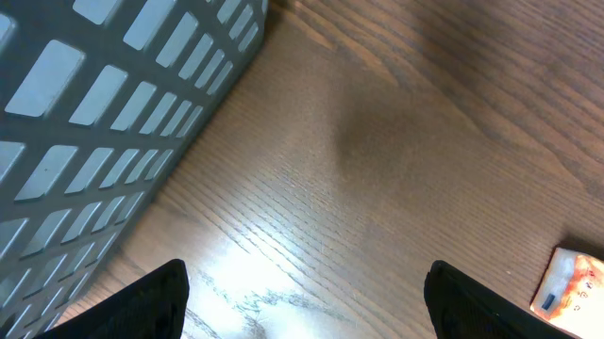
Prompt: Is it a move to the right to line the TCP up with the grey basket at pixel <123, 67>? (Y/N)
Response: N

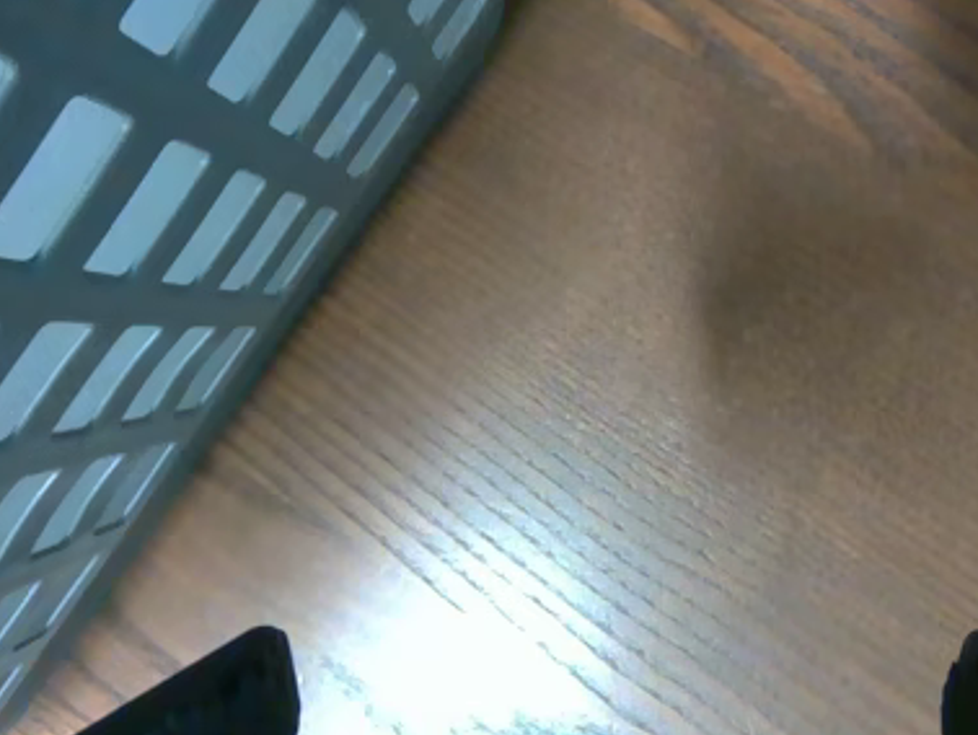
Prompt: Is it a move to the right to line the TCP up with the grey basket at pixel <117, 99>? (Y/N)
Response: N

